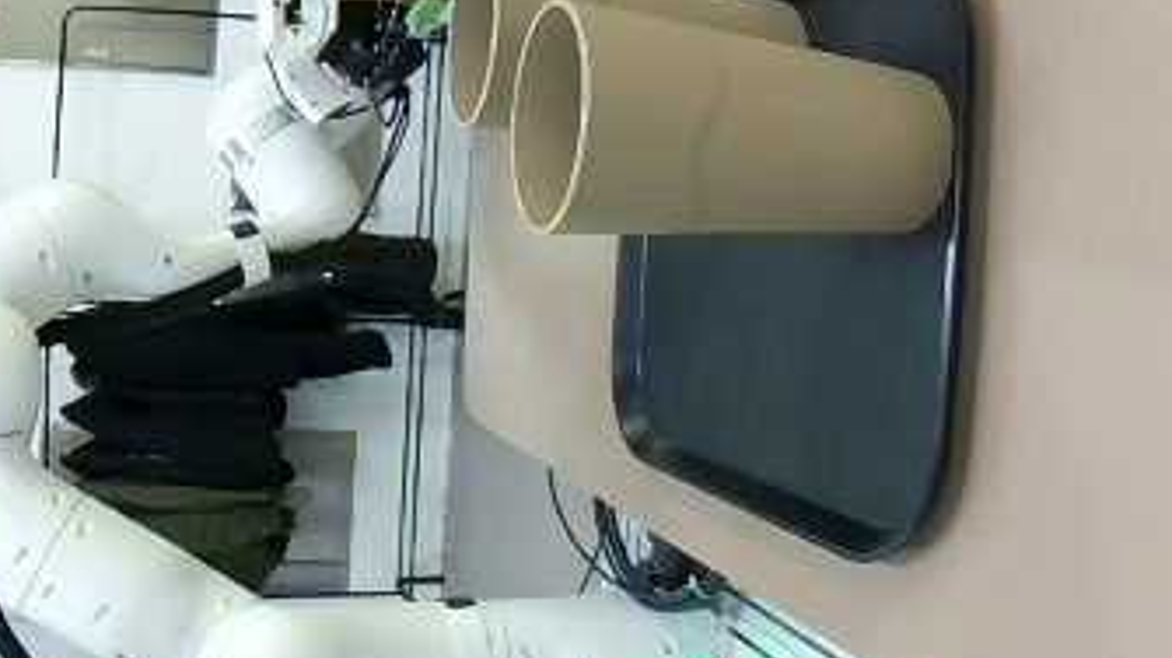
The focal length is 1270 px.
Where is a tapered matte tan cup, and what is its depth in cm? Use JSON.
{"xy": [655, 124], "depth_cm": 42.0}
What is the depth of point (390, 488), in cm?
439.9
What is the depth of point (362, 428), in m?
4.334
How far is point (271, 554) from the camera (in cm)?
408.8
